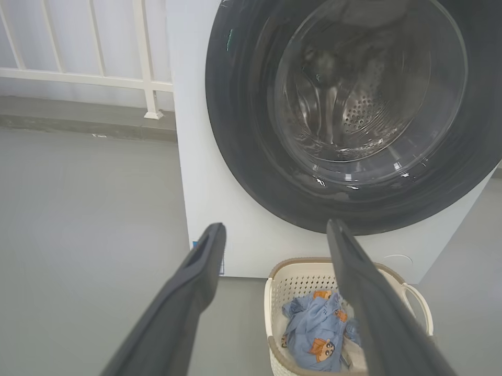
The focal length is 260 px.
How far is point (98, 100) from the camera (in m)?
1.260
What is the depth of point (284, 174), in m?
0.448
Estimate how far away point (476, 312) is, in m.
0.640
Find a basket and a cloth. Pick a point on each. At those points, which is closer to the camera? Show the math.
Basket: pixel (301, 275), depth ≈ 55.8 cm
Cloth: pixel (312, 336), depth ≈ 47.5 cm
Depths: 47.5 < 55.8
Answer: cloth
